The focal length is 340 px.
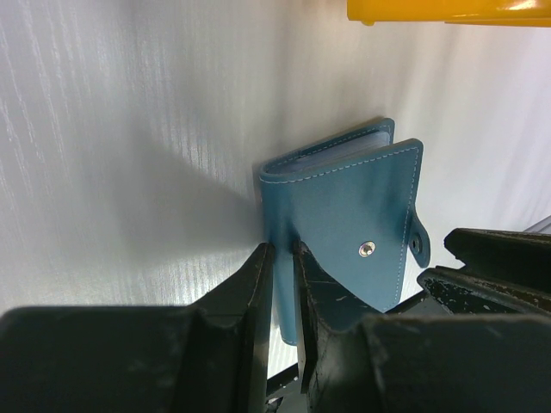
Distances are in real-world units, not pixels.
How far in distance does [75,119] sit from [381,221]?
0.427 ft

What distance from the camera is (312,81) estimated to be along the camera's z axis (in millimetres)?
134

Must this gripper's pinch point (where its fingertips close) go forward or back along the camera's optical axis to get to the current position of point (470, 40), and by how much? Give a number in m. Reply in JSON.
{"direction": "forward", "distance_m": 0.037}

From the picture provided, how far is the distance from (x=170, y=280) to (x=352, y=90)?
0.368 ft

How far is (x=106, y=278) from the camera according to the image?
0.117 meters

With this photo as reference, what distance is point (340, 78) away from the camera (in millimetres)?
142

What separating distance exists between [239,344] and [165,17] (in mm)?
91

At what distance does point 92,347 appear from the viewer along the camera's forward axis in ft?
0.105

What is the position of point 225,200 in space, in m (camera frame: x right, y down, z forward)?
(-0.022, -0.002, 0.133)

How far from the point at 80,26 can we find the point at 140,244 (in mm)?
69

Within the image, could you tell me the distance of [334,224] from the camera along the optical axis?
0.494 ft

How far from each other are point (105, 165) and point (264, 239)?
7.4 centimetres

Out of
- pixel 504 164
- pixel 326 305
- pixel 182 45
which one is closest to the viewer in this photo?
pixel 326 305

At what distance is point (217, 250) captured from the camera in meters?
0.142

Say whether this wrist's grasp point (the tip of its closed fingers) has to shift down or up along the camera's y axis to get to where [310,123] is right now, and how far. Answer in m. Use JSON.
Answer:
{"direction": "up", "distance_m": 0.055}

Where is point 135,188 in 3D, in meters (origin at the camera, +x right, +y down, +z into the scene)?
(-0.047, -0.006, 0.110)

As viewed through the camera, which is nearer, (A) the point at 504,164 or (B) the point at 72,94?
(B) the point at 72,94

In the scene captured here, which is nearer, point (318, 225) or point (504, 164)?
point (318, 225)

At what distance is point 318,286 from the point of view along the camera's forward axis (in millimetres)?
93

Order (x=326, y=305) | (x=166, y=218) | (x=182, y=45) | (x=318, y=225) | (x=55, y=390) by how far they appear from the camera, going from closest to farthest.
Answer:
(x=55, y=390) < (x=326, y=305) < (x=182, y=45) < (x=166, y=218) < (x=318, y=225)

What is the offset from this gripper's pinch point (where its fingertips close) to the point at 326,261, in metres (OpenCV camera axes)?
(0.021, 0.007, 0.011)

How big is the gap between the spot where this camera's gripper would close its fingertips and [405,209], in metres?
0.065

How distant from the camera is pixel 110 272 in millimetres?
117

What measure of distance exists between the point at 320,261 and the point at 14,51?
0.429 ft

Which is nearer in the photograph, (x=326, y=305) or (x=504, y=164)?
(x=326, y=305)

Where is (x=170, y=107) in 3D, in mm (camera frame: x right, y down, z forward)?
(-34, -32, 106)

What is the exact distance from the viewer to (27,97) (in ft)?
0.276
